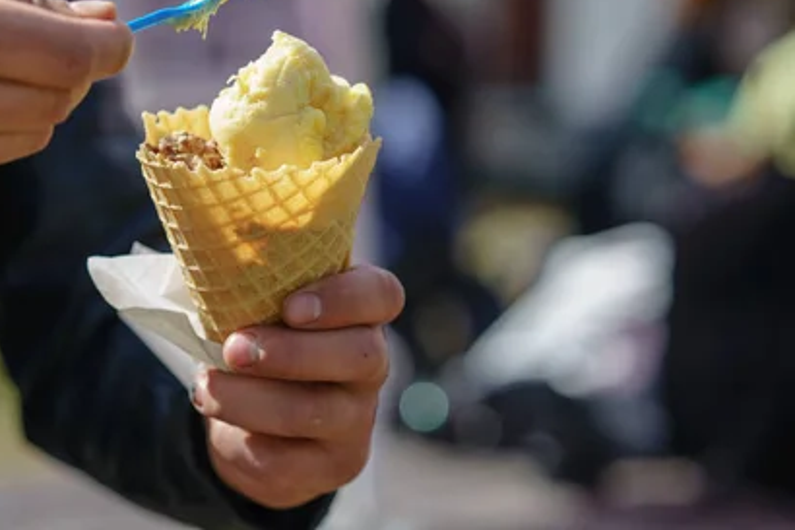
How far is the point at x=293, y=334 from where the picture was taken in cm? about 79.6 cm
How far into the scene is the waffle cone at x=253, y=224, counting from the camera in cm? about 80.8 cm
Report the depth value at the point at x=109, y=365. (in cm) about 93.5 cm
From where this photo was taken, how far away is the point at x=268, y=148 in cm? about 81.1 cm
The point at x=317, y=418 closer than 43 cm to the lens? no
